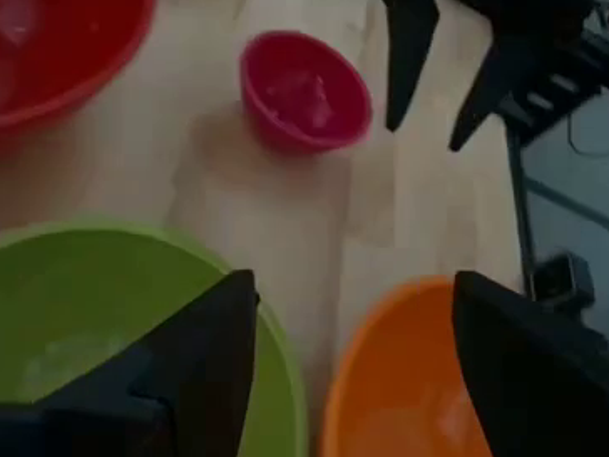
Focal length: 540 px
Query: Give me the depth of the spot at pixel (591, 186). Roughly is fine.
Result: 200 centimeters
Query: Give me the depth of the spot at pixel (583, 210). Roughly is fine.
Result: 192 centimeters
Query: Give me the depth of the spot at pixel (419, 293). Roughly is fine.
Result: 33 centimeters
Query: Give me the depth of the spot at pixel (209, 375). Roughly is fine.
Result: 7 centimeters
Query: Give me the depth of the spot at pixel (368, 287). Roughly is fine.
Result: 42 centimeters
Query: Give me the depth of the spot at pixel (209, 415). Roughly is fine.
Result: 7 centimeters
